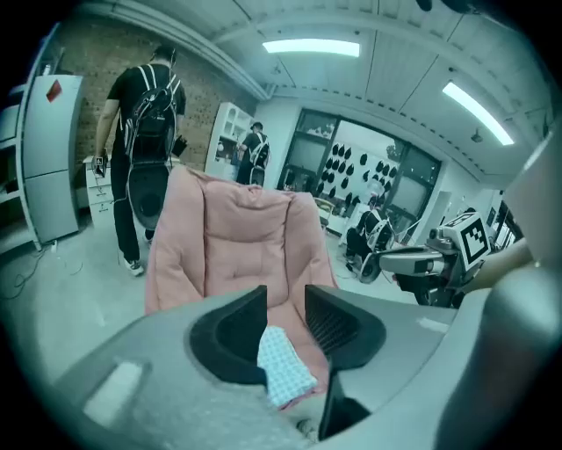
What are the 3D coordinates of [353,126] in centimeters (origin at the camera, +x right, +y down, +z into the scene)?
(164.9, -223.2, 255.6)

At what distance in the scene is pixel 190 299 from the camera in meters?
0.28

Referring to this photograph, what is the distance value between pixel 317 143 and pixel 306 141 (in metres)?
0.29

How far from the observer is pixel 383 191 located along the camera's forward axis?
2.21 metres

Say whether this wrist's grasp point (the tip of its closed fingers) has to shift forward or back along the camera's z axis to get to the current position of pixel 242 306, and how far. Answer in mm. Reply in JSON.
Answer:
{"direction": "back", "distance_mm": 42}

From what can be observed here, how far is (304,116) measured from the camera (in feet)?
9.42

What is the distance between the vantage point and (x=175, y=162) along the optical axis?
146.8 cm

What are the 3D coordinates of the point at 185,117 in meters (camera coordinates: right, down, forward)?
(-1.686, -1.766, 1.623)

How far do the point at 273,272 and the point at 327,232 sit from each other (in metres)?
2.65

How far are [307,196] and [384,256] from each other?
504mm

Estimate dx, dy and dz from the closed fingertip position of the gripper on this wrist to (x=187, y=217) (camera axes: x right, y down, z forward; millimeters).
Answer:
(-293, -61, 233)

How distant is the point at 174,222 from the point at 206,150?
2.82 metres

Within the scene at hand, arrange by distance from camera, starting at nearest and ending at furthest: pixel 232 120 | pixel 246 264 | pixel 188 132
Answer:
pixel 246 264 < pixel 188 132 < pixel 232 120

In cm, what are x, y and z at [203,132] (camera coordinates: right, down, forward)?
(-157.0, -171.1, 207.6)

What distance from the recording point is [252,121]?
2.73 metres

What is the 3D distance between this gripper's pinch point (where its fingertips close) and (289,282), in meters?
0.50

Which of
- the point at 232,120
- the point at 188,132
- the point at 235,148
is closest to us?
the point at 188,132

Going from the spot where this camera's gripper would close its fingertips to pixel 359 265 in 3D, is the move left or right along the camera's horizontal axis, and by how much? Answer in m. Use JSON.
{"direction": "right", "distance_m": 1.097}

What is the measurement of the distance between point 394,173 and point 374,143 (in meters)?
0.83

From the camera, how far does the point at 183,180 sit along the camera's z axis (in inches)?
13.98

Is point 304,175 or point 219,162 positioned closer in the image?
point 219,162

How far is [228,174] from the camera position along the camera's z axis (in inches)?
95.54

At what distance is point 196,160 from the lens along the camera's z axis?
2235 mm

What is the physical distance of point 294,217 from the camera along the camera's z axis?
0.61 metres

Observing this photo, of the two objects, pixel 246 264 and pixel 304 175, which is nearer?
pixel 246 264

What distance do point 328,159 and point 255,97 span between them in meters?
2.47

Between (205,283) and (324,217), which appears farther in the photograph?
(324,217)
